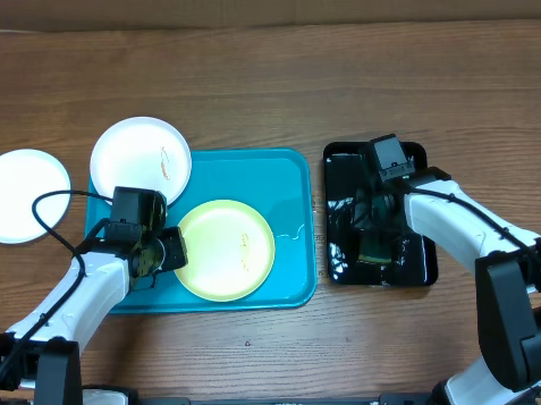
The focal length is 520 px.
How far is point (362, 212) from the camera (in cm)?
84.3
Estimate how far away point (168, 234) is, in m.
0.817
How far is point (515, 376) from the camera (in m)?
0.460
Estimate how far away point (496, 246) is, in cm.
49.1
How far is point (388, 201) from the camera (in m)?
0.669
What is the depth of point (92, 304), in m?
0.539
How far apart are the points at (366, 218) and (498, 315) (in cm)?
38.8
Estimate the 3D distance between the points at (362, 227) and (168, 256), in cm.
31.5
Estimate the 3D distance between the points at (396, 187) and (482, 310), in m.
0.210
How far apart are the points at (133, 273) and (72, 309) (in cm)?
15.1
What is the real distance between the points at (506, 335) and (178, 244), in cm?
49.2
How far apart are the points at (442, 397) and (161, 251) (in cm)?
44.6
